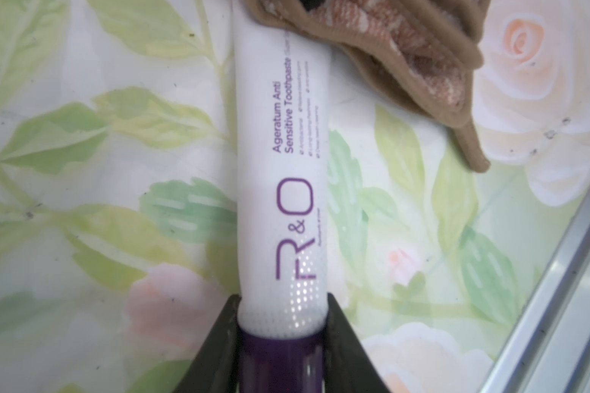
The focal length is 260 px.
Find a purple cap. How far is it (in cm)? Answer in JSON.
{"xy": [280, 366], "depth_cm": 7.3}
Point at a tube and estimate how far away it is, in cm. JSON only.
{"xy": [282, 63], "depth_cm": 9.8}
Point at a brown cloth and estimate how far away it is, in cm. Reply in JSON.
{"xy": [403, 17], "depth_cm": 10.0}
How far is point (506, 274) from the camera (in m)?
0.123
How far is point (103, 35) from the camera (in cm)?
9.8
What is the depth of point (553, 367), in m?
0.123
